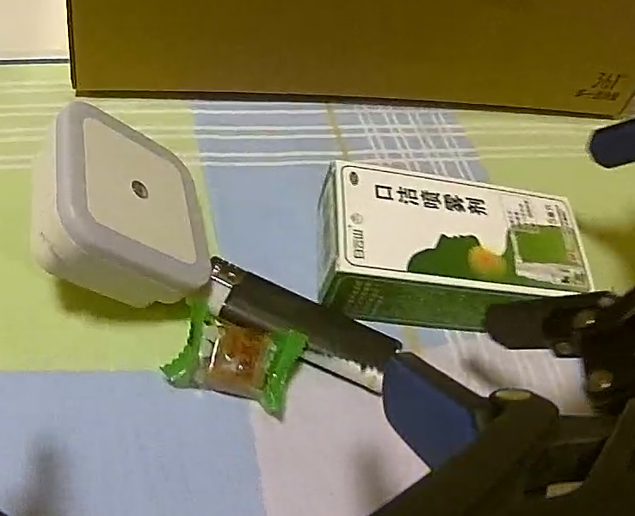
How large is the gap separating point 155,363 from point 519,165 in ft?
0.716

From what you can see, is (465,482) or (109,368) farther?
(109,368)

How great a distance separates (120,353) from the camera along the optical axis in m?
0.219

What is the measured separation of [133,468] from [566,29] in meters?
0.290

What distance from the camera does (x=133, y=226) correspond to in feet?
0.666

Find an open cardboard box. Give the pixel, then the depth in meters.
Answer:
(342, 2), 0.269 meters

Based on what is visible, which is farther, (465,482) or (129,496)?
(129,496)

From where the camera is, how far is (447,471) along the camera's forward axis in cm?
8.1

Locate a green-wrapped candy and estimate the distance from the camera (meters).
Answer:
(238,357), 0.216 meters

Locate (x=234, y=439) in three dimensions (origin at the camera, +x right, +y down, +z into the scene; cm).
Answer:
(-2.7, 6.3, 21.3)

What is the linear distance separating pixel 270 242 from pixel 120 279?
79 mm

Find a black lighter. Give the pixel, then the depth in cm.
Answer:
(290, 318), 23.4 cm

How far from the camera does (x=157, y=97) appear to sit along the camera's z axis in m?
0.297

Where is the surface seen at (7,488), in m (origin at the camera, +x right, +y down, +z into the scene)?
(-0.096, 0.077, 0.181)

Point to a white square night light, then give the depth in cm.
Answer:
(119, 207), 20.1 cm

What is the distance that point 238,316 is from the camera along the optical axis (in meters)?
0.232

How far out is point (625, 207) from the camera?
1.103 feet

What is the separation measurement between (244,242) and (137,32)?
10.4 cm

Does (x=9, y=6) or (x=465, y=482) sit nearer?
(x=465, y=482)

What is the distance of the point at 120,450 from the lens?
0.200 m

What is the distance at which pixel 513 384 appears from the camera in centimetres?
25.3
